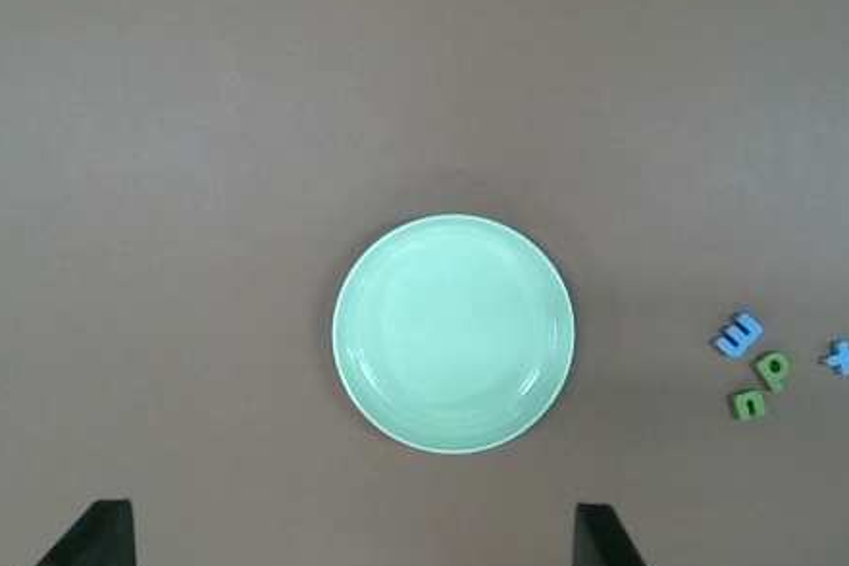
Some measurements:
**Question:** Planning a pinch grasp: is the green plate narrower than the 10 cm finger gap?
A: Yes
B: No
**Answer:** B: No

**Question:** What depth would a depth sensor at the camera report for the green plate?
A: 63.9 cm
B: 7.2 cm
C: 15.0 cm
D: 30.9 cm
**Answer:** A: 63.9 cm

